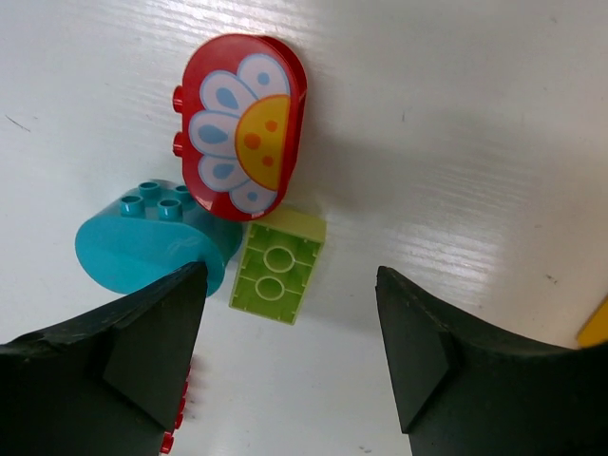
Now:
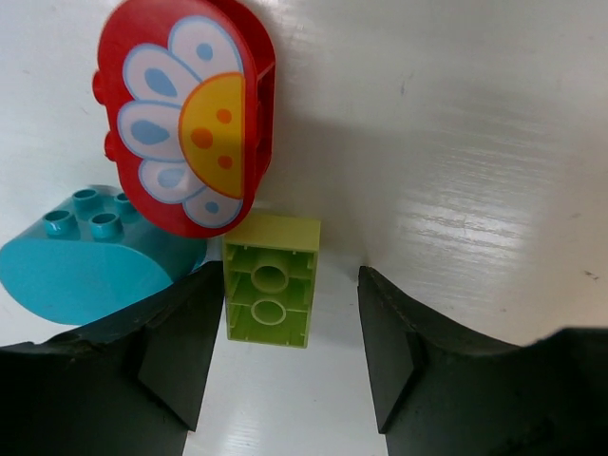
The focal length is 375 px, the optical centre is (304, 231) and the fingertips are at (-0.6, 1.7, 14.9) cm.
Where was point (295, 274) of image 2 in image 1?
[299, 260]
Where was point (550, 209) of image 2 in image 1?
[518, 220]
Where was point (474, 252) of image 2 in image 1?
[456, 253]
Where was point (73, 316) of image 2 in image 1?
[132, 286]
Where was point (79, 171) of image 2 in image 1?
[140, 167]
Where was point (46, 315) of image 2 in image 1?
[108, 285]
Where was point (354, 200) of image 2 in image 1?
[360, 203]
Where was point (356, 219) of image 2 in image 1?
[360, 219]
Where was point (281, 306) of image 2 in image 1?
[282, 285]
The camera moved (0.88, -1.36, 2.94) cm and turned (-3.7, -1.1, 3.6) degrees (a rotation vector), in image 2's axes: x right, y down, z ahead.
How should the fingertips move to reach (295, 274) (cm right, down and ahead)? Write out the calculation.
Match in image 1: (299, 260)
Lens distortion: small
With the camera's turn undone = (299, 260) rotated by (3.7, 1.1, -3.6) degrees = (307, 236)
Disparity in y = 236 − 274 = -38 px
Pixels from centre = 236 − 231 = 5 px
Depth = (focal length × move down − pixels from centre × move ahead) / disparity = (375 × (-1.36) − 5 × 2.94) / (-38) = (-510 − 14.7) / (-38) = -524.7 / (-38) = 13.8 cm
Right of the camera = (x − centre x) × depth / focal length = (295 − 304) × 13.8 / 375 = -0.3 cm
Down from the camera = (y − centre y) × depth / focal length = (274 − 231) × 13.8 / 375 = 1.6 cm
Offset = (right, down, depth) − fingertips = (-0.3, 1.6, 13.8) − (-0.6, 1.7, 14.9) = (0.3, -0.1, -1.1) cm
If I closed now, would that point be between the fingertips? yes
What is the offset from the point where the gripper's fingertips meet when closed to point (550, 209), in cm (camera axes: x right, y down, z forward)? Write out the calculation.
Match in image 1: (518, 220)
Lens distortion: small
With the camera's turn undone = (518, 220) rotated by (3.7, 1.1, -3.6) degrees = (527, 182)
Disparity in y = 182 − 209 = -27 px
Pixels from centre = 182 − 231 = -49 px
Depth = (focal length × move down − pixels from centre × move ahead) / disparity = (375 × (-1.36) − (-49) × 2.94) / (-27) = (-510 − (-144.06)) / (-27) = -365.94 / (-27) = 13.6 cm
Right of the camera ≈ 9.1 cm
Down from the camera ≈ -0.8 cm
Offset = (right, down, depth) − fingertips = (9.1, -0.8, 13.6) − (-0.6, 1.7, 14.9) = (9.7, -2.5, -1.3) cm
If I closed now, would that point be between the fingertips? no
